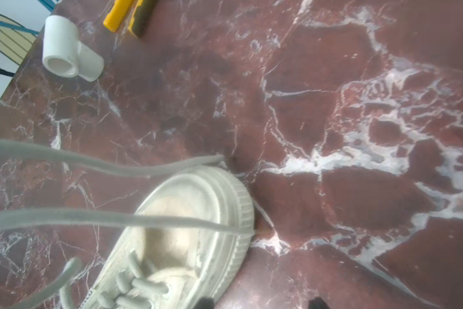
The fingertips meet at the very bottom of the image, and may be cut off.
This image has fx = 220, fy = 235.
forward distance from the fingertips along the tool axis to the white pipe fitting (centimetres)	23.9
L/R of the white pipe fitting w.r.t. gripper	left
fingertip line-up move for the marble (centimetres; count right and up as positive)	9.5, 5.9
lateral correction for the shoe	left
